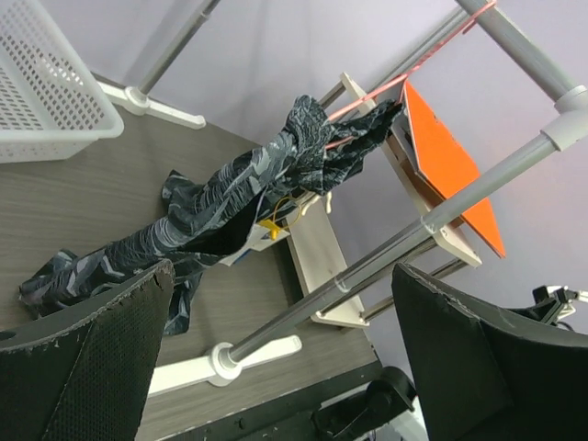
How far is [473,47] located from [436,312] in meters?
1.08

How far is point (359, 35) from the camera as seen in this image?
925 millimetres

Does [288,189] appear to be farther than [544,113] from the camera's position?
No

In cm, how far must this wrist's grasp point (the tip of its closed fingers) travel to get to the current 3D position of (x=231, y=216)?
17.6

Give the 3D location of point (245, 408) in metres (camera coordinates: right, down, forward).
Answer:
(-0.074, 0.282, 0.543)

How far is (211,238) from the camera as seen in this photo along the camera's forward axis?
1.108ft

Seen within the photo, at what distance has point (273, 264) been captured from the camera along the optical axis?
807 millimetres

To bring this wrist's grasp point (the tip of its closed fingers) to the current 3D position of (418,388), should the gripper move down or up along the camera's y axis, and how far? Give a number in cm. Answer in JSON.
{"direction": "down", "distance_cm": 3.7}

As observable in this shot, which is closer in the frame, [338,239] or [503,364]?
[503,364]

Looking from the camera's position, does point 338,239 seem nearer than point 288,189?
No

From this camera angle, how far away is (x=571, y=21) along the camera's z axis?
818 mm

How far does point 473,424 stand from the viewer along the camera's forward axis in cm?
8.5

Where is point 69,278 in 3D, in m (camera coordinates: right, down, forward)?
(-0.213, 0.053, 0.337)

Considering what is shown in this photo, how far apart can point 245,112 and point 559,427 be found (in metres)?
1.01

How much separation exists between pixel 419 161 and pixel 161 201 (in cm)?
45.7

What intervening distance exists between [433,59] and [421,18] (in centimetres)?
11.9

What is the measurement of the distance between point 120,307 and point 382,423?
2.074 feet

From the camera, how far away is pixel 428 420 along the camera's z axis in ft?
0.37

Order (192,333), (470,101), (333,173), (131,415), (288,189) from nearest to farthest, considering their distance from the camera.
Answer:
1. (131,415)
2. (288,189)
3. (333,173)
4. (192,333)
5. (470,101)

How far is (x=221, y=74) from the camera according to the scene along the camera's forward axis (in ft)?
2.85

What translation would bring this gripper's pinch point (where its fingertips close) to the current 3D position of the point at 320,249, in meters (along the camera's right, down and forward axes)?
(0.064, 0.047, 0.721)

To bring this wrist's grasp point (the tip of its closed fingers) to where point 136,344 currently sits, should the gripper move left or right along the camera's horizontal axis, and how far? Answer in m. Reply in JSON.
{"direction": "left", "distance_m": 0.044}

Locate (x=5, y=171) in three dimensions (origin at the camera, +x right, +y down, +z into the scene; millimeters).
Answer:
(-390, -69, 481)

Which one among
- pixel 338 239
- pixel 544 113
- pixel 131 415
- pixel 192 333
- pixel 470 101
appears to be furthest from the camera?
pixel 338 239

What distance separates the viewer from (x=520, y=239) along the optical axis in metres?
0.83

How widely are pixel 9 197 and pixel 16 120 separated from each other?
14.3cm

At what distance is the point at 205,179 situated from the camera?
0.81 meters
